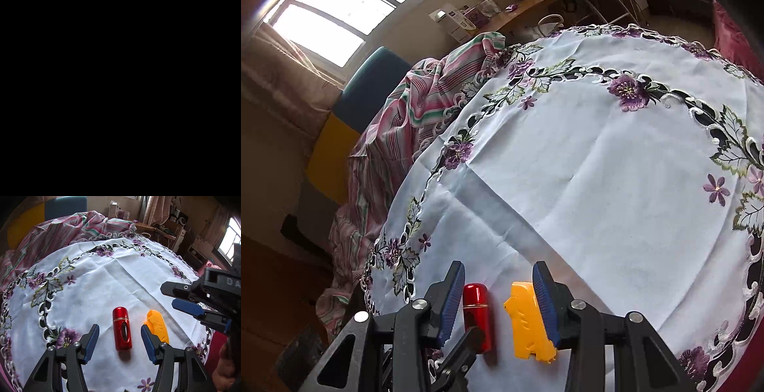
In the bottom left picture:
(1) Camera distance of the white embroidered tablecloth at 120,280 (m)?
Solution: The distance from the camera to the white embroidered tablecloth at 120,280 is 0.216 m.
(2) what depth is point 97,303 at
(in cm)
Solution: In this image, the depth of point 97,303 is roughly 17.6 cm.
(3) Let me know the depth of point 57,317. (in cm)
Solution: From where the picture was taken, point 57,317 is about 14.5 cm away.
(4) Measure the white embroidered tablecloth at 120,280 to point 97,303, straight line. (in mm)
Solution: Measured in 3D, the distance from the white embroidered tablecloth at 120,280 to point 97,303 is 81 mm.
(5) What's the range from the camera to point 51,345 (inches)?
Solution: The camera is separated from point 51,345 by 4.5 in.
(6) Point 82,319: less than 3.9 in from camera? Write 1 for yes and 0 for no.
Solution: 0
